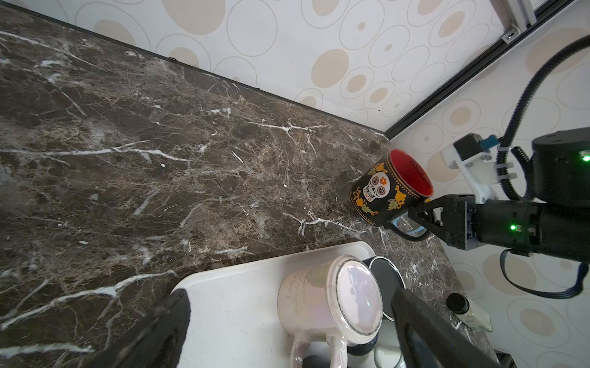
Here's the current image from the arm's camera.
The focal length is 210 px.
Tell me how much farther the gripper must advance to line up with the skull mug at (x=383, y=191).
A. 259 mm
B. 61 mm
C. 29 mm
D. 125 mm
A. 259 mm
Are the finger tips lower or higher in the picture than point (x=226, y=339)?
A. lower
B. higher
B. higher
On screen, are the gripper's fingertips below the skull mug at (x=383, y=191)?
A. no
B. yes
B. yes
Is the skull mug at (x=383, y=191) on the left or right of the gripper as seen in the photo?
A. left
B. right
B. right
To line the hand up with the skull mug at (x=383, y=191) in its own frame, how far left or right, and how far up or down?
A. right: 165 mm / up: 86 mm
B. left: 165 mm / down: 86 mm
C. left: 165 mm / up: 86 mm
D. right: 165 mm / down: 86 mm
D. right: 165 mm / down: 86 mm
